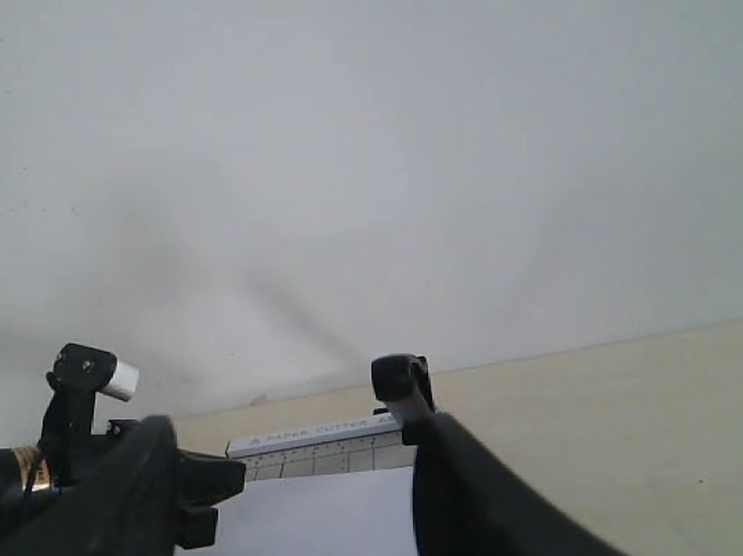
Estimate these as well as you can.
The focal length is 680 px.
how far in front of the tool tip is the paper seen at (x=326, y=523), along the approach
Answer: 30.2 cm
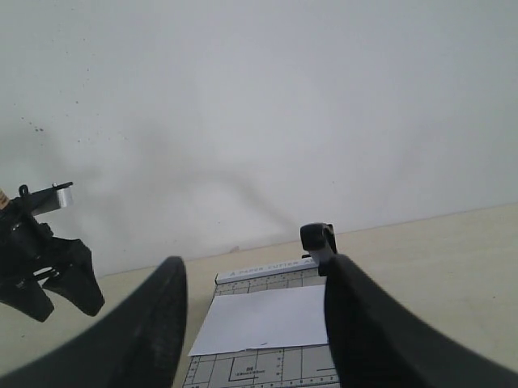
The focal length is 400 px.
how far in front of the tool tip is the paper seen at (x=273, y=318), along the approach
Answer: 30.7 cm
